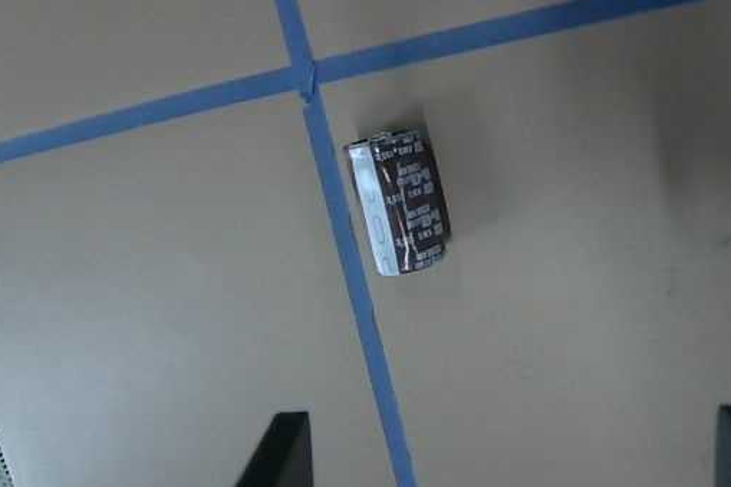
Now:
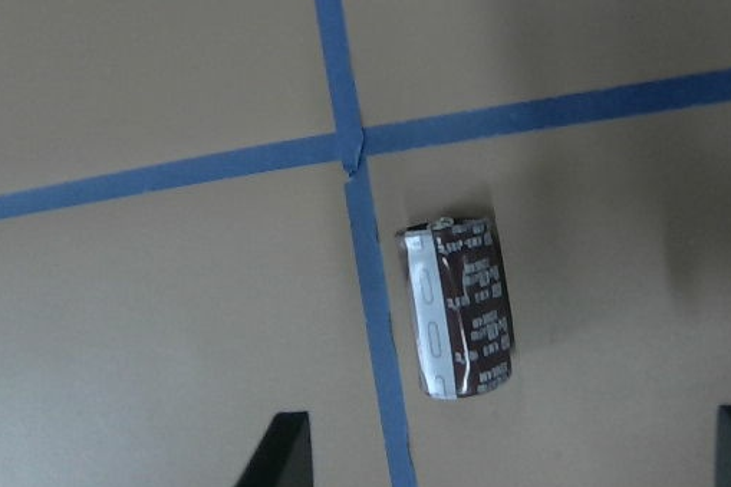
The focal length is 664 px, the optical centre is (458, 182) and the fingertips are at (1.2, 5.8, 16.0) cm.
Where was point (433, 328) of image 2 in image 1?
[376, 221]
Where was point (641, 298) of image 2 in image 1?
[548, 187]
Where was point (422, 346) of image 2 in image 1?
[371, 236]
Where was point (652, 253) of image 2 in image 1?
[555, 151]
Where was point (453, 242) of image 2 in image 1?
[387, 151]
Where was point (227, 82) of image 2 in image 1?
[195, 28]
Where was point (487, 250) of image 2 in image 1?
[417, 156]
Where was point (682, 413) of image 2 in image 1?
[586, 277]
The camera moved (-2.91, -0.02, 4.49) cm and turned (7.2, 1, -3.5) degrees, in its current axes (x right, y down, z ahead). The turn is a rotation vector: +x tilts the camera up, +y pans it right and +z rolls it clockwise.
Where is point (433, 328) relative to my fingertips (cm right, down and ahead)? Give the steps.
In image 1: (376, 221)
Lens distortion: small
Without the rotation = (376, 221) rotated by (-7.2, -1, 3.5) degrees = (358, 300)
Shift in x = 358 − 433 = -75 px
Pixels from centre = 358 − 458 = -100 px
Depth = (focal length × move right − pixels from centre × move ahead) / shift = (664 × (-2.91) − (-100) × 4.49) / (-75) = (-1932.24 − (-449)) / (-75) = -1483.24 / (-75) = 19.8 cm
Right of the camera = (x − centre x) × depth / focal length = (433 − 458) × 19.8 / 664 = -0.7 cm
Down from the camera = (y − centre y) × depth / focal length = (328 − 182) × 19.8 / 664 = 4.4 cm
From the fingertips = (right, down, depth) − fingertips = (-0.7, 4.4, 19.8) − (1.2, 5.8, 16.0) = (-1.9, -1.4, 3.8) cm
Would the fingertips close on that exact spot? no
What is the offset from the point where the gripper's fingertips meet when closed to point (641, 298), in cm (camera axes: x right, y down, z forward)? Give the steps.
In image 1: (548, 187)
Lens distortion: small
Without the rotation = (548, 187) rotated by (-7.2, -1, 3.5) degrees = (534, 276)
Shift in x = 534 − 641 = -107 px
Pixels from centre = 534 − 458 = 76 px
Depth = (focal length × move right − pixels from centre × move ahead) / shift = (664 × (-2.91) − 76 × 4.49) / (-107) = (-1932.24 − 341.24) / (-107) = -2273.48 / (-107) = 21.2 cm
Right of the camera = (x − centre x) × depth / focal length = (641 − 458) × 21.2 / 664 = 5.8 cm
Down from the camera = (y − centre y) × depth / focal length = (298 − 182) × 21.2 / 664 = 3.7 cm
From the fingertips = (right, down, depth) − fingertips = (5.8, 3.7, 21.2) − (1.2, 5.8, 16.0) = (4.6, -2.1, 5.2) cm
Would the fingertips close on that exact spot? no
